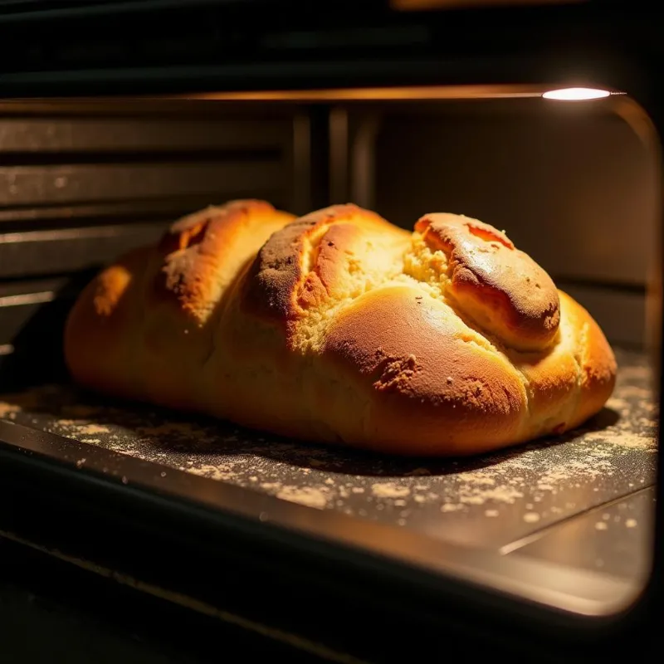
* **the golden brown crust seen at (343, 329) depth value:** 806mm
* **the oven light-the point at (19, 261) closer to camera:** the oven light
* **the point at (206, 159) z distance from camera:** 1106mm
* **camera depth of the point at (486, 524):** 702mm
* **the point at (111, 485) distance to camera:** 743mm
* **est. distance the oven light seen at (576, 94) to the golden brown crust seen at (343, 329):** 170mm
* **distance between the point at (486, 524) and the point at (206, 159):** 483mm
